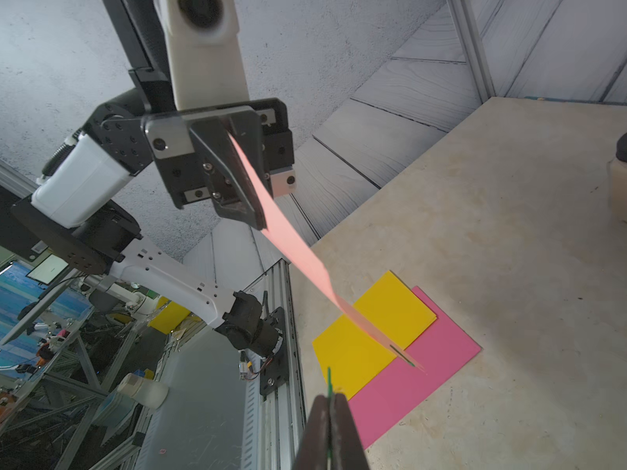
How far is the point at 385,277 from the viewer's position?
50.1 centimetres

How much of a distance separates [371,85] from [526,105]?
0.341 meters

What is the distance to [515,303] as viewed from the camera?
0.323 meters

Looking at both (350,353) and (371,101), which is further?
(371,101)

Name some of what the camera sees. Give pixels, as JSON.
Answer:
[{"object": "thin green wire paperclip", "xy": [329, 380]}]

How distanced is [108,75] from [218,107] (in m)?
0.569

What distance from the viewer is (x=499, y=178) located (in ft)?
1.550

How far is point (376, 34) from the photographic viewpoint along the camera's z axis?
607 millimetres

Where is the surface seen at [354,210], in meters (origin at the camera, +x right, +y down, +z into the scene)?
(0.116, -0.060, 0.731)

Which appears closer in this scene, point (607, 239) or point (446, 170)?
point (607, 239)

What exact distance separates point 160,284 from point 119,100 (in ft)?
0.922

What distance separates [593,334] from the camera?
25.4 centimetres

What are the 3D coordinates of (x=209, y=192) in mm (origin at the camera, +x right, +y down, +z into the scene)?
(-75, -29, 202)

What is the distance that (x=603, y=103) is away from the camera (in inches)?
17.42

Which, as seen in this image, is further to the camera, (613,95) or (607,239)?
(613,95)

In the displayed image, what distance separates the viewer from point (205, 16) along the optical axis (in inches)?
6.10

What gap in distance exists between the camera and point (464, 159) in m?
0.569

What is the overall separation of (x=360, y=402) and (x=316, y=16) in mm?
695
